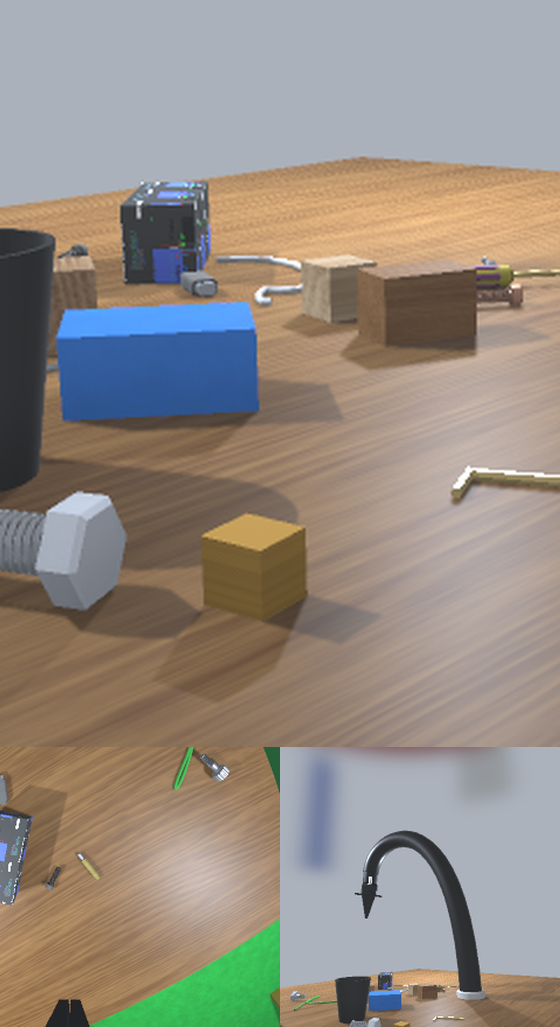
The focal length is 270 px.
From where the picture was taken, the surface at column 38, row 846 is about 36.5 centimetres away.
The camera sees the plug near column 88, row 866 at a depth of 38.7 centimetres.
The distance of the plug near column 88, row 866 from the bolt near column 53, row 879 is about 5.6 centimetres.
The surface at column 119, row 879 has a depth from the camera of 41.6 centimetres.
